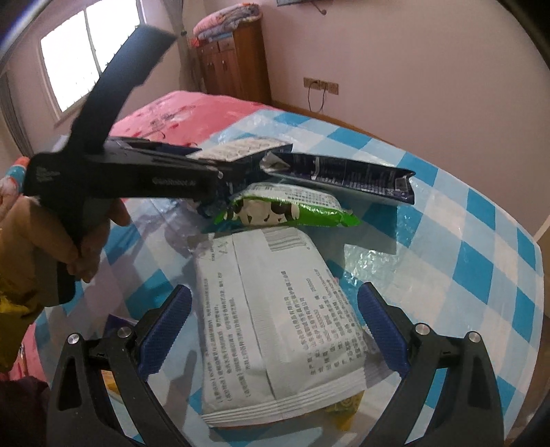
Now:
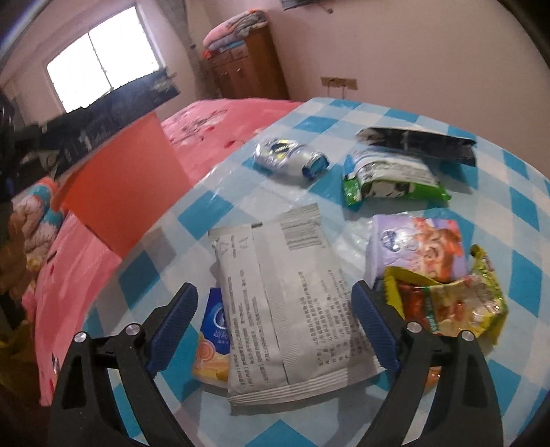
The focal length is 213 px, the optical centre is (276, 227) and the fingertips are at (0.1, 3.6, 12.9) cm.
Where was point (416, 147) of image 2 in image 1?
[330, 178]
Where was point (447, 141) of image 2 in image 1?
[374, 171]
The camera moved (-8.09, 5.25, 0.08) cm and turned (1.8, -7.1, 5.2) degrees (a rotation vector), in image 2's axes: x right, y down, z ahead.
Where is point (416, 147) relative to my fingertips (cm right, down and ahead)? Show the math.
Match in image 1: (330, 178)
Lens distortion: too large to triangulate
Estimated depth ≈ 17.6 cm
Right of the camera ≈ 14.8 cm
Down from the camera ≈ -8.5 cm
Offset = (right, down, depth) - fingertips = (14.8, -8.5, 17.6) - (0.1, 3.6, 12.9) = (14.7, -12.1, 4.7) cm
Is that point where the fingertips would close? no
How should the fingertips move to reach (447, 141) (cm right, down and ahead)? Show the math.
Match in image 1: (374, 171)
Lens distortion: too large to triangulate
Estimated depth ≈ 15.4 cm
Right of the camera ≈ 18.0 cm
Down from the camera ≈ -9.1 cm
Offset = (right, down, depth) - fingertips = (18.0, -9.1, 15.4) - (0.1, 3.6, 12.9) = (17.9, -12.7, 2.5) cm
Is that point where the fingertips would close? no
